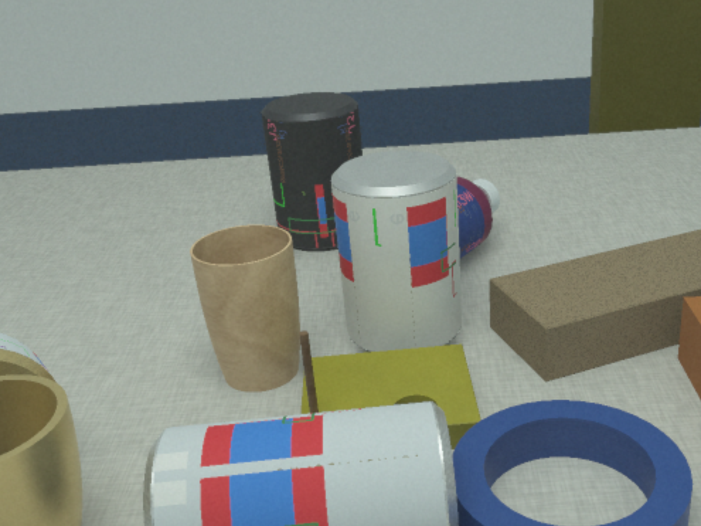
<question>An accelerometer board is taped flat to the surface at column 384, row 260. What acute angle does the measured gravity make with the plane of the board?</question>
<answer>about 0°</answer>
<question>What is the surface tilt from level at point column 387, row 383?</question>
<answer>about 0°</answer>
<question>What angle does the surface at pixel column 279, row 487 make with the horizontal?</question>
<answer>about 45°</answer>
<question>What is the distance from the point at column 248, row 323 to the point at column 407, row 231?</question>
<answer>about 4.0 inches</answer>
